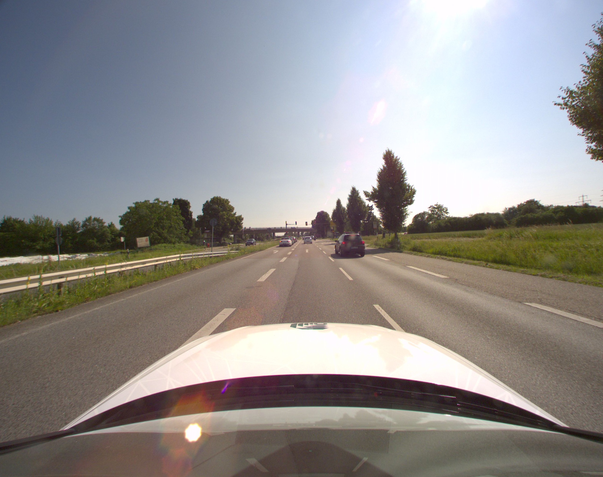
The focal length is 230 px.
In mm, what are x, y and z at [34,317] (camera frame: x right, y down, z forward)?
(-5657, 1642, 4697)

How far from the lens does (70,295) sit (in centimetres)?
549

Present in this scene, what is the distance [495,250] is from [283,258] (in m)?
12.9

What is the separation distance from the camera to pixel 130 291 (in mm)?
6779

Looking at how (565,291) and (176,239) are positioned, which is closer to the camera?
(565,291)

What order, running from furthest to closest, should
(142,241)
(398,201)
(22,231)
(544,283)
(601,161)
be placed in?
1. (22,231)
2. (142,241)
3. (398,201)
4. (601,161)
5. (544,283)

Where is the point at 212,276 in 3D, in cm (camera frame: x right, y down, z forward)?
(-382, 157, 923)

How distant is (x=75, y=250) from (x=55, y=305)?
296 ft

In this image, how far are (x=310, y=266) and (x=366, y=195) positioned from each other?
18.9m

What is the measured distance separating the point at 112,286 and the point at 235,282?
3529mm

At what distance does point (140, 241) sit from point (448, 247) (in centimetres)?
4115

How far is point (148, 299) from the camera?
5.85m

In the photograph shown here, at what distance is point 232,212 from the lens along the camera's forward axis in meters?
69.4

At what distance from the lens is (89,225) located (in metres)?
70.9

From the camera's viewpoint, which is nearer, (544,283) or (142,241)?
(544,283)

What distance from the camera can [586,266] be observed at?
8.32 m

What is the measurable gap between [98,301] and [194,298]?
2.41 meters

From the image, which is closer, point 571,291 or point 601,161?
point 571,291

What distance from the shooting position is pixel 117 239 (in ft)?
250

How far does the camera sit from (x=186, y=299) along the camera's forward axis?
5761 mm

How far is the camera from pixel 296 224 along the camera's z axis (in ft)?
256

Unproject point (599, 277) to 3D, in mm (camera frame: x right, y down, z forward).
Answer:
(9713, 1323, 7456)

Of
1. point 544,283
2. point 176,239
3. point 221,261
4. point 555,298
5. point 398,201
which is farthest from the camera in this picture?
point 176,239
